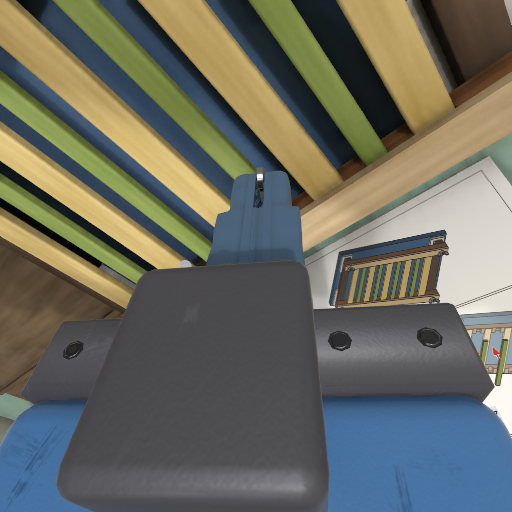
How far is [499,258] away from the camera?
0.235 metres

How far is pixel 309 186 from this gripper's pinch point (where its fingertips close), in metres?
0.057

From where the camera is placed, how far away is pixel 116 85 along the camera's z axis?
0.208 metres

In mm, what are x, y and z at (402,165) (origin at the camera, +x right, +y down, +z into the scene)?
(82, -51, 181)

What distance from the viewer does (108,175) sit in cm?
20.5

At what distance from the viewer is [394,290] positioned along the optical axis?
0.275 metres

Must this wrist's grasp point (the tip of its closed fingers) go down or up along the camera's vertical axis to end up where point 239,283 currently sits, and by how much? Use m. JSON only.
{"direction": "down", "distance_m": 0.032}

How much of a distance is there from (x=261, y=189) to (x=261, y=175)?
0.014 meters

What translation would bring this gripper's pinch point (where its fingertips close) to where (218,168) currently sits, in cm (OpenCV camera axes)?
(-3.2, -3.8, 8.8)

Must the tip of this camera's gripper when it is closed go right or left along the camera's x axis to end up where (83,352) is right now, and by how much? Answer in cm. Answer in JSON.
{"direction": "left", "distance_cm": 4.4}

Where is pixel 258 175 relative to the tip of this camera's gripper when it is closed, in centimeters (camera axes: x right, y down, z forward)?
(-0.3, -0.7, -1.5)

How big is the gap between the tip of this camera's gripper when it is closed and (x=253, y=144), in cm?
9.0

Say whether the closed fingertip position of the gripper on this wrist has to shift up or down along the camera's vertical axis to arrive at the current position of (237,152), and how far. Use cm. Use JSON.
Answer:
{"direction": "up", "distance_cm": 3.4}

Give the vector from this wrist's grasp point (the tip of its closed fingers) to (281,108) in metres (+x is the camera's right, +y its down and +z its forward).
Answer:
(0.010, -0.050, 0.016)

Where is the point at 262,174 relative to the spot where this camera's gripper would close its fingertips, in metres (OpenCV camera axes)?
(-0.001, -0.008, -0.015)

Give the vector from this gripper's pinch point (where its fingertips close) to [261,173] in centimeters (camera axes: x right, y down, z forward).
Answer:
(-0.2, -0.8, -1.5)

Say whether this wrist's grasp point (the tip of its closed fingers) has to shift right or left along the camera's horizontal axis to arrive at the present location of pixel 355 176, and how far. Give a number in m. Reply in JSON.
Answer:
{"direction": "right", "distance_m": 0.055}

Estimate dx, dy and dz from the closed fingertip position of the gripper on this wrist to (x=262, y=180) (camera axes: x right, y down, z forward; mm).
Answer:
(-1, -5, -14)
